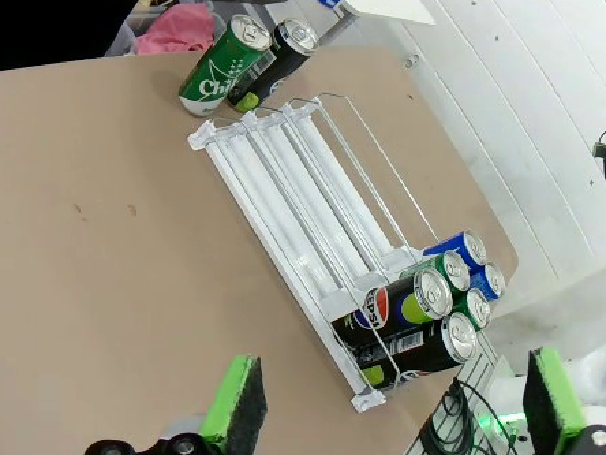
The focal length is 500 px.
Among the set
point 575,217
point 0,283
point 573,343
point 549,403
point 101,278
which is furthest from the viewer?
point 573,343

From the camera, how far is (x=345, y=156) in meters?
0.755

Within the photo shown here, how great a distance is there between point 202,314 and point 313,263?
17.1cm

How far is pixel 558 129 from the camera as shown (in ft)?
5.215

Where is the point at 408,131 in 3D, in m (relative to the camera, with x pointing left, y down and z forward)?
(-0.207, -0.187, 0.943)

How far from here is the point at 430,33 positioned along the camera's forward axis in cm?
175.5

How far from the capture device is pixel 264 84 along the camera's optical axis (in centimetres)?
59.5

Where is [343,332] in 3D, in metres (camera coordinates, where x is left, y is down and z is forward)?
(-0.045, 0.119, 0.551)

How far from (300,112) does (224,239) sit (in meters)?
0.262

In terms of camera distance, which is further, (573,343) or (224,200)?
(573,343)

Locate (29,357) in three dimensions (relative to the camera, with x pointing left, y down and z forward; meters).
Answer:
(0.219, 0.105, 0.347)

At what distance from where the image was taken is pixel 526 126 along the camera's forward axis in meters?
1.665

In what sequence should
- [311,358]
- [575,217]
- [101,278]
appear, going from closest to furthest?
[101,278], [311,358], [575,217]

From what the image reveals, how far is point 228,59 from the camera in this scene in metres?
0.507

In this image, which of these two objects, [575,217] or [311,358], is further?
[575,217]

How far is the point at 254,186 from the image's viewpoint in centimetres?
58.8

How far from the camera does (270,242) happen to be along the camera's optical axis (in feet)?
1.844

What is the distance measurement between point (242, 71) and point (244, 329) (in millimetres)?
280

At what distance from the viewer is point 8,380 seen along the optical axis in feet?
1.071

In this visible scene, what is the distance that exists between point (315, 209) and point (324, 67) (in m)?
0.315

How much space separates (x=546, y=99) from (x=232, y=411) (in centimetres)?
178.4

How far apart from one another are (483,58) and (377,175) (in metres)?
1.158

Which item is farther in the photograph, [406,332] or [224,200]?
[224,200]
